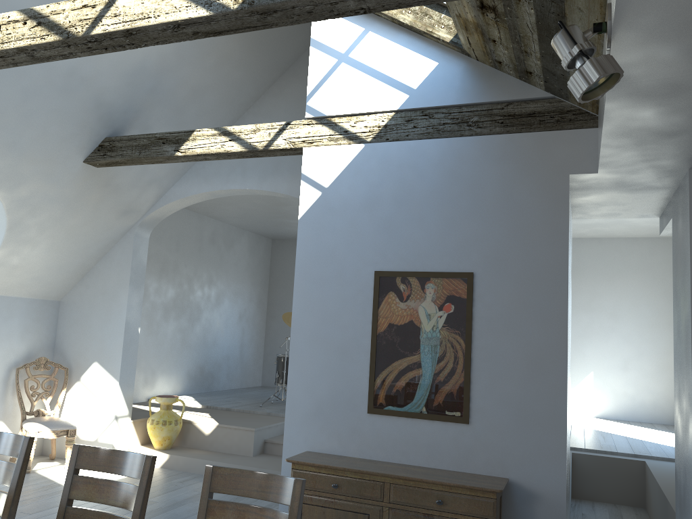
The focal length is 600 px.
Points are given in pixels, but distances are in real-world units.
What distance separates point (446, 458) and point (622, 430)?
17.2 feet

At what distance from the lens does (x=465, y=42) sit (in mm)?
4254

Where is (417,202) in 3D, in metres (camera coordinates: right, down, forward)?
(0.54, -0.43, 4.46)

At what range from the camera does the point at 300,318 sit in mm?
4679

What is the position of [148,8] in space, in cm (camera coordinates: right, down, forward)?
(-101, -129, 307)

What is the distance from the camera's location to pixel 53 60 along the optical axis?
3526 mm

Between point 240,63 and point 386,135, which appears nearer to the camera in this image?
point 386,135

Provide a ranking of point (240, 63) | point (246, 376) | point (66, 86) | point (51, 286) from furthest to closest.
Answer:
point (246, 376), point (51, 286), point (240, 63), point (66, 86)

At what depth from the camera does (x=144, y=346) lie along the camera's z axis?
867 cm

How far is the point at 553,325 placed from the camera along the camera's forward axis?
400 centimetres

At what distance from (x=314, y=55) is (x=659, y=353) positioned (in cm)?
755

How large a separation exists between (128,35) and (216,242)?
24.1 ft

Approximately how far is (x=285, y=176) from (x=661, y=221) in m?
3.61

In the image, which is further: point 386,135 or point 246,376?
point 246,376

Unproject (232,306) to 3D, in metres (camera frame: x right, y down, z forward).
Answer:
(-2.05, 0.85, 10.88)

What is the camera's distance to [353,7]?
9.10 feet

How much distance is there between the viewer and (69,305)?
7.20m

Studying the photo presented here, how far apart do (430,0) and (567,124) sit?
1.90 meters

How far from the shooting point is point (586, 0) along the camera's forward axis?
9.31 ft

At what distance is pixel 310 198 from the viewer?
4.79 meters

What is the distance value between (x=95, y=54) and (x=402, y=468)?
323cm

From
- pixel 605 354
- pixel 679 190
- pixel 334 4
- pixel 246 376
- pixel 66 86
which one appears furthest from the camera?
pixel 246 376

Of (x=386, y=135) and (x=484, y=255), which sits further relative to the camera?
(x=386, y=135)
